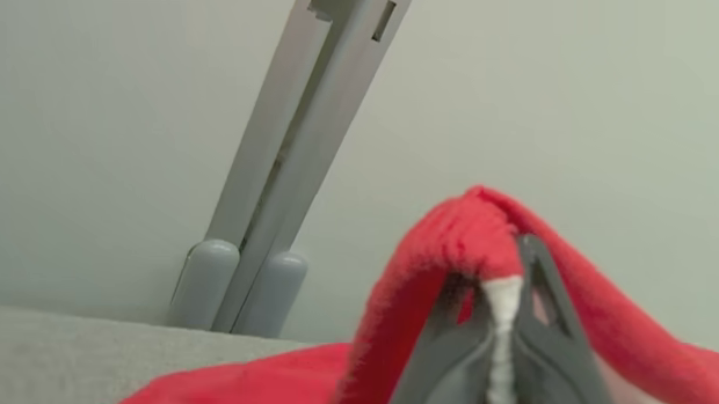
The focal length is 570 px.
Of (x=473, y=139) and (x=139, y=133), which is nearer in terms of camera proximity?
(x=139, y=133)

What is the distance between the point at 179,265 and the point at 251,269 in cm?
6.5

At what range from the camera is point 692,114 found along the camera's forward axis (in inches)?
23.37

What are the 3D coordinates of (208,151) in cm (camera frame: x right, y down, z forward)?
(-12.1, -4.2, 50.7)

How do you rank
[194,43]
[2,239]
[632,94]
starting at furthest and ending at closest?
[632,94]
[2,239]
[194,43]

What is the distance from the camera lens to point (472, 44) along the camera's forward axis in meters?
0.502

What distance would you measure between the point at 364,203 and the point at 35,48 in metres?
0.282

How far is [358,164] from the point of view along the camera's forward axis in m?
0.546

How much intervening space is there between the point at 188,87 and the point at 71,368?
11.10 inches

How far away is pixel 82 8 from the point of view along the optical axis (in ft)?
1.416

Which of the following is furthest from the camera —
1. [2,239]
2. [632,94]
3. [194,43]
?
[632,94]

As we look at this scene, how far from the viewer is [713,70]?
564 millimetres

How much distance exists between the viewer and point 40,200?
501 mm

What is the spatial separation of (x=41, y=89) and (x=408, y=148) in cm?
28.7

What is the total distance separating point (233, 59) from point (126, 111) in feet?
0.293

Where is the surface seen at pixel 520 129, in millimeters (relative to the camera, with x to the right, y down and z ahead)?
(163, -75, 559)

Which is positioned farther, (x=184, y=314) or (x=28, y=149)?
(x=184, y=314)

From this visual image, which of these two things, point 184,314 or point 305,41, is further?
point 184,314

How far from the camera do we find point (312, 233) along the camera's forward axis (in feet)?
1.900

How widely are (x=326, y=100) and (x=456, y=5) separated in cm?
13.8

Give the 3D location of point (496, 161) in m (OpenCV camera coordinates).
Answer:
(0.143, -0.043, 0.575)

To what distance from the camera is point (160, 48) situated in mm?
455

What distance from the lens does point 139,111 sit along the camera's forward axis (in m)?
0.477
